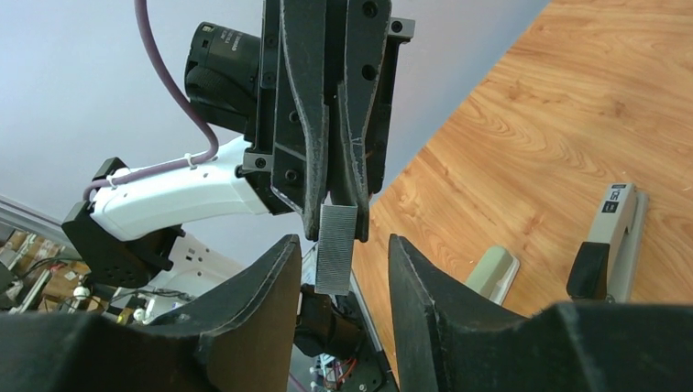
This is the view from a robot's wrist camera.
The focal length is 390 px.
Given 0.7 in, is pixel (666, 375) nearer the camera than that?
No

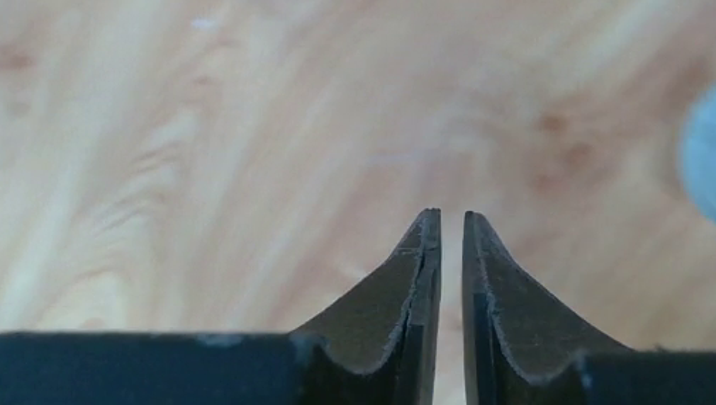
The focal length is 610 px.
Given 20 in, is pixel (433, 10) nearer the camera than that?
Yes

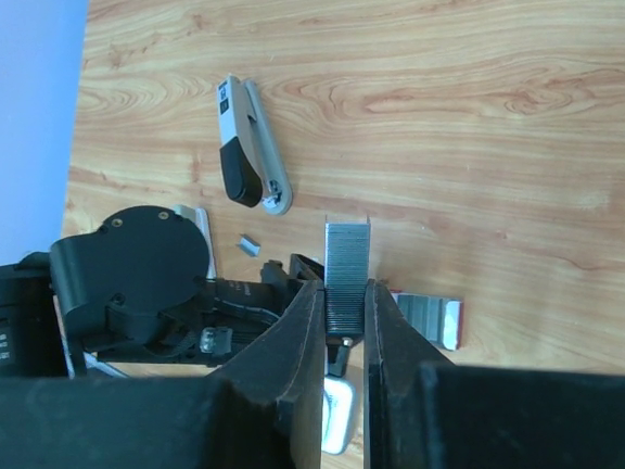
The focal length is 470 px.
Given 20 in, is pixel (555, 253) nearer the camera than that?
Yes

